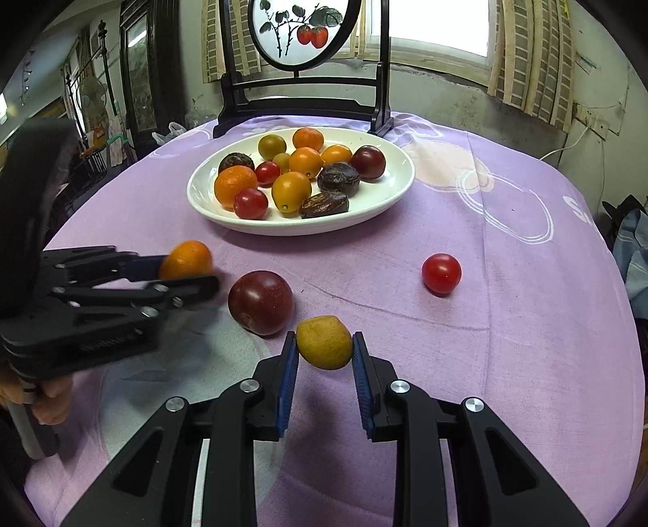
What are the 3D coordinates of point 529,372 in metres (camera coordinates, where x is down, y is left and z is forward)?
(0.068, -0.146, 0.124)

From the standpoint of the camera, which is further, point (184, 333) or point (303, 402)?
point (184, 333)

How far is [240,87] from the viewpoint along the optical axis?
0.412m

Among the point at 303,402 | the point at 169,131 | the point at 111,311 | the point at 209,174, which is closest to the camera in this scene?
the point at 111,311

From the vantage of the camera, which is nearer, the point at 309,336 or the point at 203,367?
the point at 309,336

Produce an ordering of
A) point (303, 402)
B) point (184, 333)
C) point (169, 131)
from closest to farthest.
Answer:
point (303, 402) → point (184, 333) → point (169, 131)

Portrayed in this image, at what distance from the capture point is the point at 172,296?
0.113 metres

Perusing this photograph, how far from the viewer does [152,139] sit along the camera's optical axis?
1.156 m

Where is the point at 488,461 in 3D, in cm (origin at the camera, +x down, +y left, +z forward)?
(4.9, -4.3, 4.1)

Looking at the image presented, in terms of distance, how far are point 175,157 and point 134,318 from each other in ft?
1.414

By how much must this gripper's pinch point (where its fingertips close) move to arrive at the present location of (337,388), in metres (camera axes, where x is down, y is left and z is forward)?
(0.029, -0.006, 0.006)

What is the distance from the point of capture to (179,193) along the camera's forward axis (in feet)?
0.939

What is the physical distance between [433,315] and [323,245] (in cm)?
10.6

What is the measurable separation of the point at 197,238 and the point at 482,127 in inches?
41.45

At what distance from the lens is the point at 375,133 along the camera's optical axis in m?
0.346

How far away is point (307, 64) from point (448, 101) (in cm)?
71.0

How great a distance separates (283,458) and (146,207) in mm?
340

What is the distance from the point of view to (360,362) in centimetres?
9.7

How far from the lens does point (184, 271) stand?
142mm

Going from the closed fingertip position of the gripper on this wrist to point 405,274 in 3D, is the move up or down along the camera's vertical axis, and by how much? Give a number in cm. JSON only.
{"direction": "up", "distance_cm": 3.8}

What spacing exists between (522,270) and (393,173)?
17.6 centimetres

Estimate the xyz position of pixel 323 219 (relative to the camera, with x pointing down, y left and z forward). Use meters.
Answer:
(-0.041, 0.001, 0.176)

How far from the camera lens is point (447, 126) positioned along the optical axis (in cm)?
78.7

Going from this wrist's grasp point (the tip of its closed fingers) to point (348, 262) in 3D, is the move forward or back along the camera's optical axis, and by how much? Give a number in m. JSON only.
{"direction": "forward", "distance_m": 0.068}

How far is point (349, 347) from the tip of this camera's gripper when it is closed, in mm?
21

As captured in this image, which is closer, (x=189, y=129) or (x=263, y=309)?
(x=263, y=309)

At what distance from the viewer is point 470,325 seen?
15.6 cm
